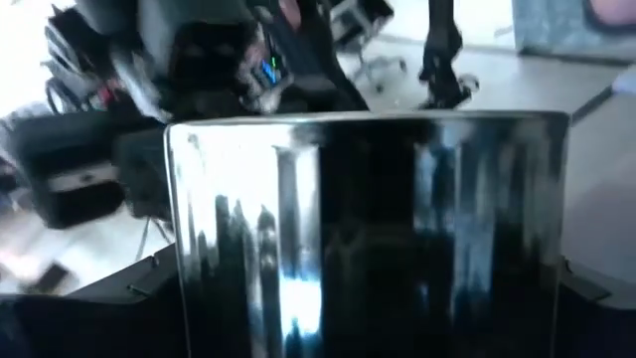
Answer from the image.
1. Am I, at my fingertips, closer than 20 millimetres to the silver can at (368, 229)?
No.
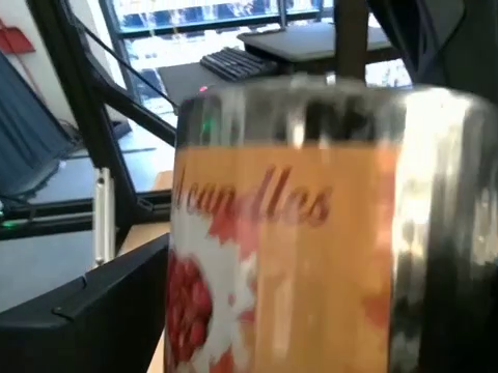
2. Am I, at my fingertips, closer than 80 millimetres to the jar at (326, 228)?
Yes.
